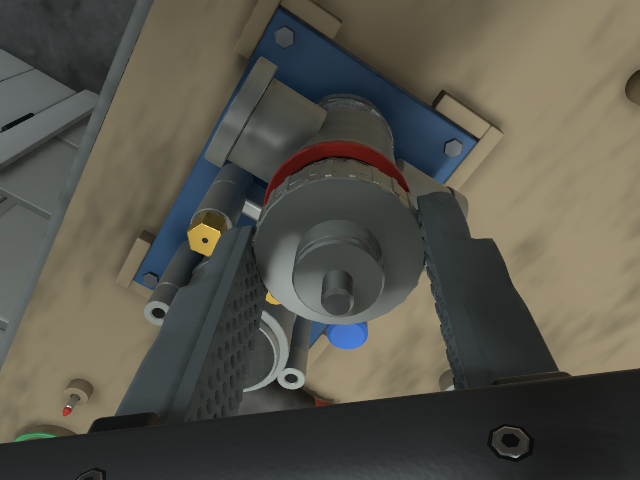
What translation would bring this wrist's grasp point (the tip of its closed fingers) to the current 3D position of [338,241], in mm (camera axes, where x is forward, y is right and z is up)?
(-25, -1, -1)

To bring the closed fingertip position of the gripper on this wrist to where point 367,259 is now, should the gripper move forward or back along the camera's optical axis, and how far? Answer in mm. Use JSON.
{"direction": "back", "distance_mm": 23}

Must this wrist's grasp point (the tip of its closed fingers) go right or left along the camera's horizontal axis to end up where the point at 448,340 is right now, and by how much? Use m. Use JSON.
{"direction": "right", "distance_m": 0.019}

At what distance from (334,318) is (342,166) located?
46 millimetres

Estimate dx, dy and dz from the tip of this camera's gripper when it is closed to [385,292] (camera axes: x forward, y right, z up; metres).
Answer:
(-0.004, 0.013, -0.015)

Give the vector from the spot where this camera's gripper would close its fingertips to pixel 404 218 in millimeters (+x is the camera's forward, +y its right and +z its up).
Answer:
(-16, 17, 5)

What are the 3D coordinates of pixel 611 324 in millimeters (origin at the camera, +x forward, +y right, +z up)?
(291, 165, -48)

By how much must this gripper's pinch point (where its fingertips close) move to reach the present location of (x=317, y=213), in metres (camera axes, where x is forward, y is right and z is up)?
(-0.016, -0.006, 0.007)

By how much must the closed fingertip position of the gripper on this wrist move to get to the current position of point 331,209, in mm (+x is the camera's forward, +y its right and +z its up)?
(-16, -3, 8)

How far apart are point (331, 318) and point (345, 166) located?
0.151 ft

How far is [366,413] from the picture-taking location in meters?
0.063

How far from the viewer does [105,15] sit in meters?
1.082

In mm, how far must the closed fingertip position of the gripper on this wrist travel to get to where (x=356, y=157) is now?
25

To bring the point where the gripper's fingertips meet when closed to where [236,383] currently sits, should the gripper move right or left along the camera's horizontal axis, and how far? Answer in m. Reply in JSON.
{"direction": "left", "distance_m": 0.024}

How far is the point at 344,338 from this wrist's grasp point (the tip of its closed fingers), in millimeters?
59

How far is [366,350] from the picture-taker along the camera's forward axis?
309 mm

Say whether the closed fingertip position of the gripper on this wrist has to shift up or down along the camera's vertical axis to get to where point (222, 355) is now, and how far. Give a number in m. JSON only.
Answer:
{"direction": "down", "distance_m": 0.025}

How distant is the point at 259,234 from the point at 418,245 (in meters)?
0.044

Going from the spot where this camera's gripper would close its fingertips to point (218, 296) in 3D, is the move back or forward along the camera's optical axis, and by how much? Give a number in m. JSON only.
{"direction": "back", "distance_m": 0.032}

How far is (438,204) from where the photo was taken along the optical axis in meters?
0.135
